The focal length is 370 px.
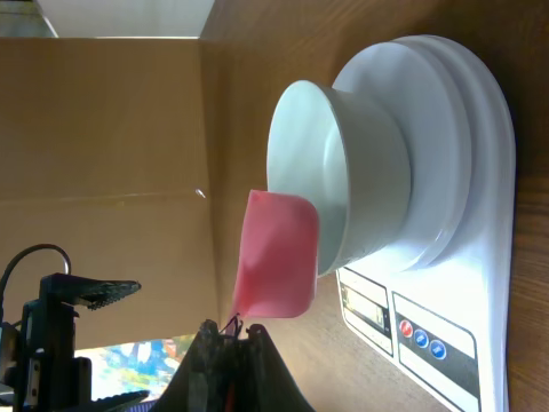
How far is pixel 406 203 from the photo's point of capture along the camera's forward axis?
0.208 meters

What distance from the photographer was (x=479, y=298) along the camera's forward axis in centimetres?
19.5

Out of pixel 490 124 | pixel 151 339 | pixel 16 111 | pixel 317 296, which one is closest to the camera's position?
pixel 490 124

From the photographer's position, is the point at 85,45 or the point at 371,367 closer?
the point at 371,367

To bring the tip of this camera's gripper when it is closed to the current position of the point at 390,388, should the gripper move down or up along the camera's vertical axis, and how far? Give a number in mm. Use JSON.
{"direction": "down", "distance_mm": 115}

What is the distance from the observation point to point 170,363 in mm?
2513

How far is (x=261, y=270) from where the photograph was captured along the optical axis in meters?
0.108

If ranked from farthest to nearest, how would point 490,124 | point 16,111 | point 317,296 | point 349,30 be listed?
point 16,111
point 317,296
point 349,30
point 490,124

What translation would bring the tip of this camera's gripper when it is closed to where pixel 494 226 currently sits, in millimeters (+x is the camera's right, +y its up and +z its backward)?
(114, 25, -92)

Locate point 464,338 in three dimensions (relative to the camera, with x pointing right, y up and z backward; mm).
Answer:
(101, -71, -208)

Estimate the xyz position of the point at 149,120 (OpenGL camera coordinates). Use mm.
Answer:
(-328, 223, -943)

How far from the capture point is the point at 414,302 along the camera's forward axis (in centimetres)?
24.3

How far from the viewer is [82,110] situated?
0.888 m

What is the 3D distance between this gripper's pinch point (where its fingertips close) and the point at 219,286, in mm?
949

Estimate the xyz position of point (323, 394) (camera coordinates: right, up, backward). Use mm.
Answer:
(55, -219, -437)

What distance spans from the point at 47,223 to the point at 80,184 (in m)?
0.126

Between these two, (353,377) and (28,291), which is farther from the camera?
(28,291)

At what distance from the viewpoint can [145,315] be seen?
975 mm

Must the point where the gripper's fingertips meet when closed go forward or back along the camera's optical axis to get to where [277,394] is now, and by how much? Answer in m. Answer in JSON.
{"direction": "back", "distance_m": 0.035}

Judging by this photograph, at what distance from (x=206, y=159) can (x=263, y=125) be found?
1.579ft

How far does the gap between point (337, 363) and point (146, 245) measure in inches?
27.50

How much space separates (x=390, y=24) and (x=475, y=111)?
124mm

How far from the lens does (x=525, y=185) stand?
0.192 meters

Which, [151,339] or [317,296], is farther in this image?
[151,339]

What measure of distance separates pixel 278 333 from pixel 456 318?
39.5 cm

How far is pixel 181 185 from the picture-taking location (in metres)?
0.981

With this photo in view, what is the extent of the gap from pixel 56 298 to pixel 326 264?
262 mm
